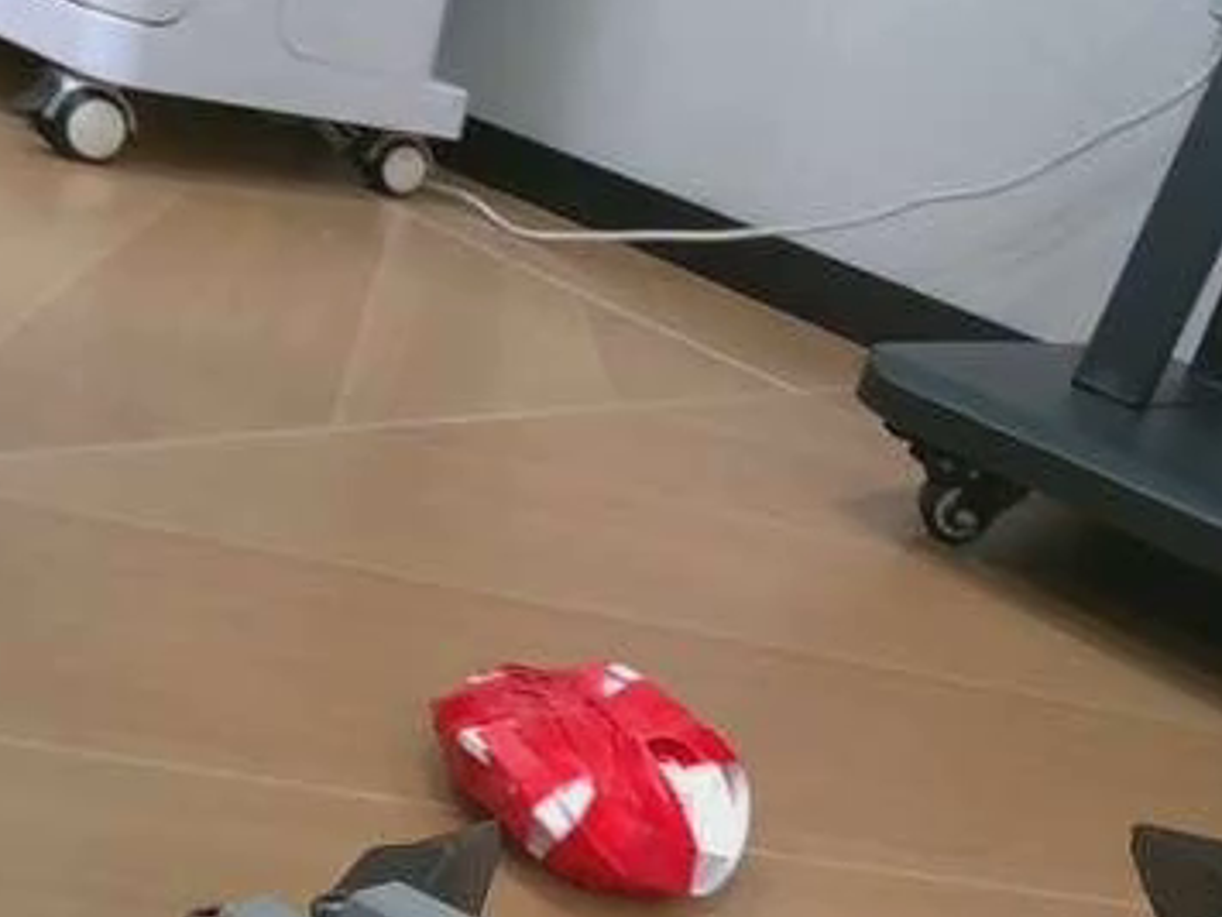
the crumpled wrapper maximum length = 84 mm
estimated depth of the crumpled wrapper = 322 mm
